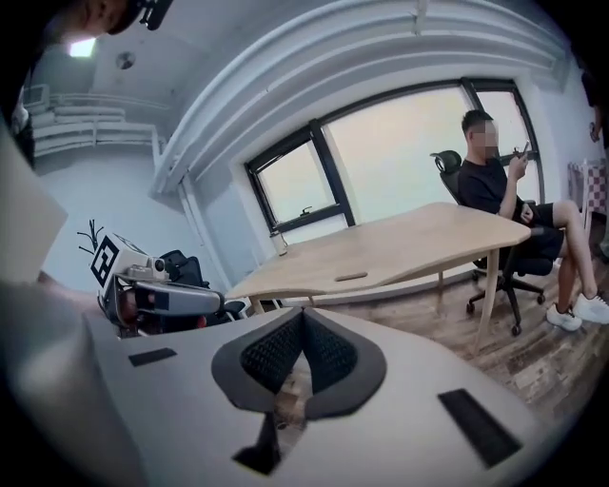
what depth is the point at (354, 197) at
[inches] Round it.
It's 52 inches away.

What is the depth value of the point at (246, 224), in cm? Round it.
Depth: 148 centimeters.

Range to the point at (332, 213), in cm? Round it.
Approximately 141 centimeters.

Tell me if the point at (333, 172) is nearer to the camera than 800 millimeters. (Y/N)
N

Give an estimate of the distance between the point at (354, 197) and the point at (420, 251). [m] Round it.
Close to 1.01 meters.

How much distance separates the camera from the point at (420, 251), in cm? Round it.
It's 42 centimeters away.

